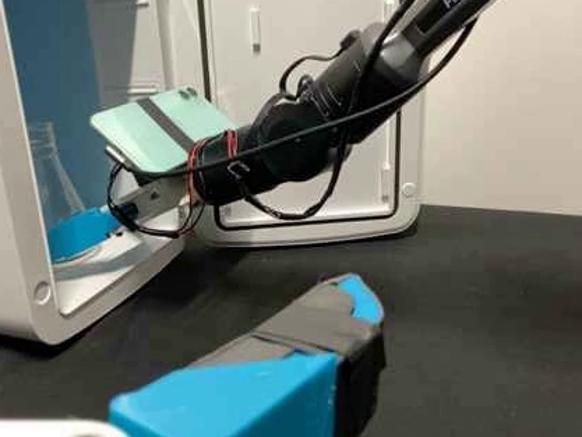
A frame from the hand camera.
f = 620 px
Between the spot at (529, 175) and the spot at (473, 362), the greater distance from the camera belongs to the spot at (529, 175).
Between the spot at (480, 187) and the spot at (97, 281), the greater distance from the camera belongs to the spot at (480, 187).
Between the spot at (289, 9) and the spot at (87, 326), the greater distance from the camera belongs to the spot at (289, 9).
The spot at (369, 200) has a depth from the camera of 742 millimeters.
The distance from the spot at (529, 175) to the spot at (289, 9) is 377 millimeters.
